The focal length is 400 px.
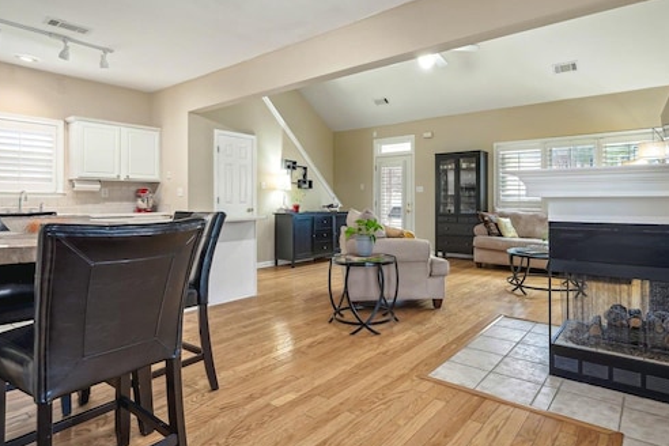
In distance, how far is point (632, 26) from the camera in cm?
463

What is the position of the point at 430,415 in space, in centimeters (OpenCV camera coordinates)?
(50, 98, 209)

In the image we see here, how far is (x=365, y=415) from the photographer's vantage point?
6.97 ft

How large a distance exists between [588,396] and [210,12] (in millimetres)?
3889

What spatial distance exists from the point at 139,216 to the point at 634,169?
478 centimetres

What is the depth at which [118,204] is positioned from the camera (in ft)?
18.6

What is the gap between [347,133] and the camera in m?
9.13

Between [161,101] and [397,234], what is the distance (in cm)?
387

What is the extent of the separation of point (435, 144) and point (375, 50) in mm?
4832

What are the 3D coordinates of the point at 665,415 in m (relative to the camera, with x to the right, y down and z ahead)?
(1.68, 0.98, 1.95)

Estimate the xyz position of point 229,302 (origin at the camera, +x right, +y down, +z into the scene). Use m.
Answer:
(-1.09, 0.83, 4.44)

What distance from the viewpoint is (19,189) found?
4875mm

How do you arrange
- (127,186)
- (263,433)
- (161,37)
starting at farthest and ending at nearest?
(127,186) > (161,37) > (263,433)

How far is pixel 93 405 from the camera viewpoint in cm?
236

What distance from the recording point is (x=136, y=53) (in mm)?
4386

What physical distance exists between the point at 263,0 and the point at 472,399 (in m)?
3.19

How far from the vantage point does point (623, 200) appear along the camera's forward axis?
214 centimetres

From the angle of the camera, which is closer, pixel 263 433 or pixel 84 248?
pixel 84 248

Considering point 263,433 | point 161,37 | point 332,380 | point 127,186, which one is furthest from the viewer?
point 127,186

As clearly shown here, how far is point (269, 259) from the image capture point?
23.3ft

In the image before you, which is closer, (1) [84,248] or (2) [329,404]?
(1) [84,248]

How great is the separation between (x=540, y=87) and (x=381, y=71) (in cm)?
270

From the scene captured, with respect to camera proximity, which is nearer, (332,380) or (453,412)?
(453,412)
